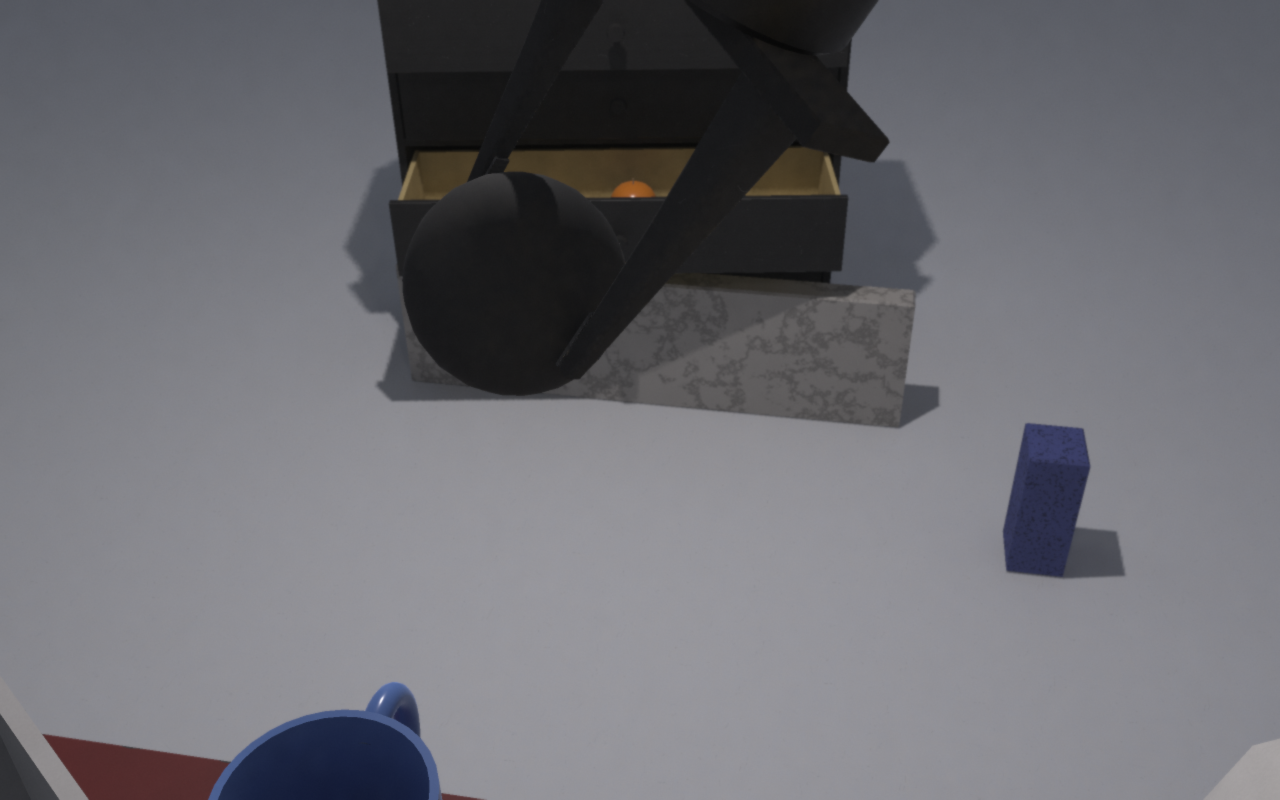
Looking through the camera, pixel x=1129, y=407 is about 2.19 m away.
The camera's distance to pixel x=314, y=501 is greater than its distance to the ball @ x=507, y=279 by 1.72 m.
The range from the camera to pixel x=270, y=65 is 3.64 m.
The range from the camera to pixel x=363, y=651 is 1.74 m.
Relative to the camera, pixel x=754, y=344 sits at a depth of 2.10 m.
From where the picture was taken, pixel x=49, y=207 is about 2.90 m away.
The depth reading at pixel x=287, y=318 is 2.48 m.
